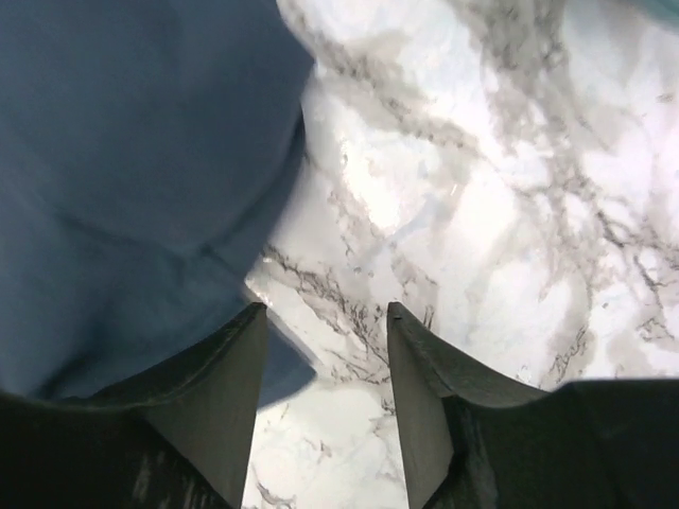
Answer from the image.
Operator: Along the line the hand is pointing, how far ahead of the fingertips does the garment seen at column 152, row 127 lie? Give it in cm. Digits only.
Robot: 7.4
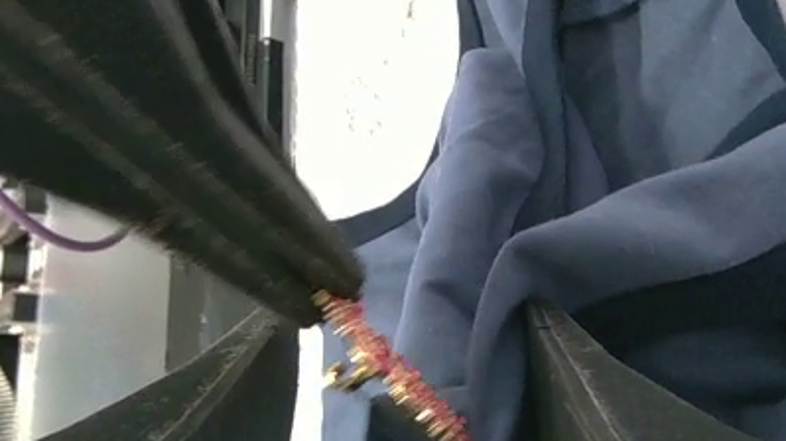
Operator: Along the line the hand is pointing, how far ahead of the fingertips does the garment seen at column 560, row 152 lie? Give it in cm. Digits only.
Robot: 7.1
